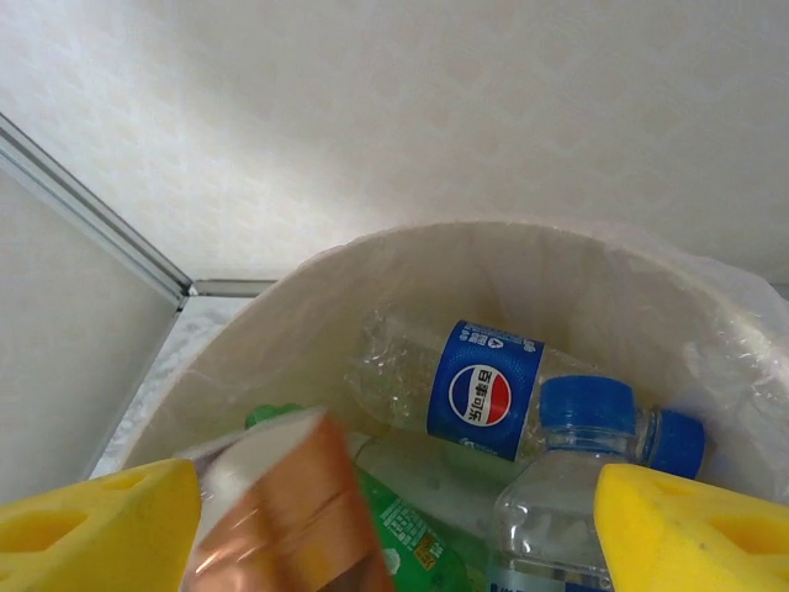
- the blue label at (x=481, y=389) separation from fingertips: 12.2 centimetres
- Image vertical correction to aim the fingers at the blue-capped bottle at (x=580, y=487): Down
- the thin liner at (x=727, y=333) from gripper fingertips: 12.2 centimetres
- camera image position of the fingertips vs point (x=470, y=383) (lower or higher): Lower
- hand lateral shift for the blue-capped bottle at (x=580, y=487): 5.8 centimetres to the right
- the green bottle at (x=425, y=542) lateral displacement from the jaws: 1.1 centimetres to the right
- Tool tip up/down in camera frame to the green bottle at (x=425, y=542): Down
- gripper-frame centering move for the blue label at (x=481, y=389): 3.6 centimetres to the right / 5.1 centimetres down
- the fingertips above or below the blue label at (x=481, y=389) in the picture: Below
